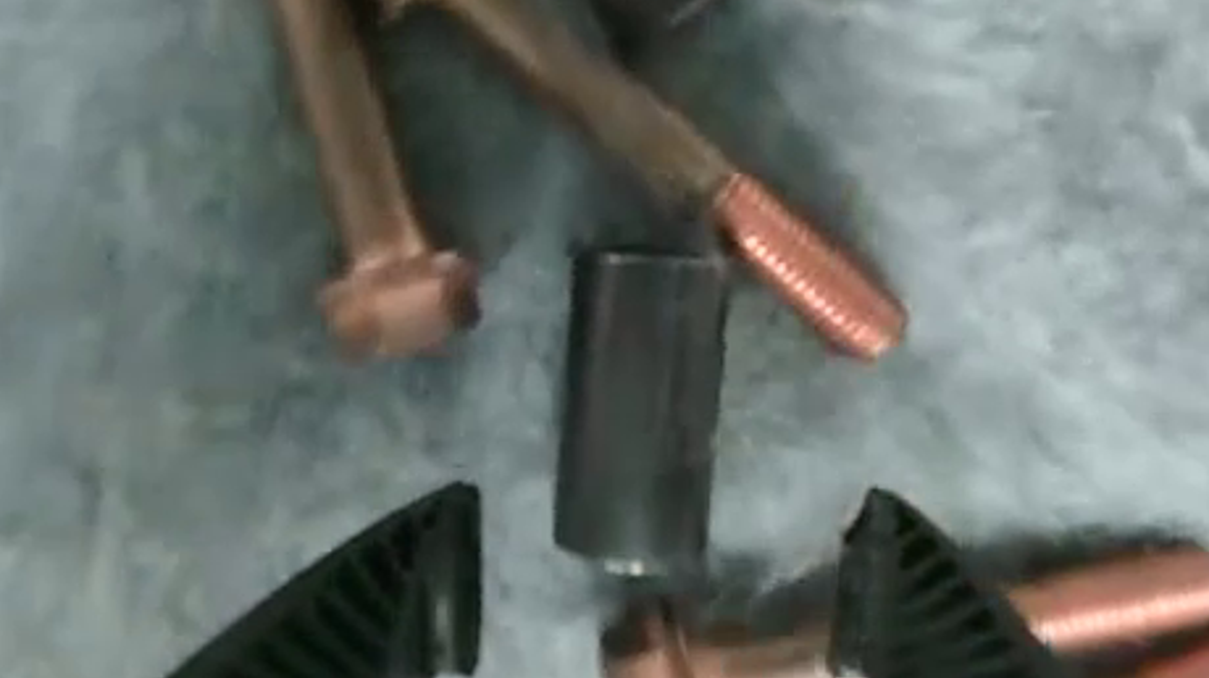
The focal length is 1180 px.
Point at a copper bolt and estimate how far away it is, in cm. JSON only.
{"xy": [774, 674], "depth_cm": 13.5}
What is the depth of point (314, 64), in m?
0.13
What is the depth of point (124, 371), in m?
0.14
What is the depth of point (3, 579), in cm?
13.9
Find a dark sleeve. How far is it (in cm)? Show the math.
Location: (642, 406)
Endpoints: (625, 576), (654, 244)
Size in pixels = √((654 − 625)² + (576 − 244)²) = 333 px
True size ≈ 3.6 cm
Depth = focal length × true size / size in pixels = 1180 × 3.6 / 333 = 12.8 cm
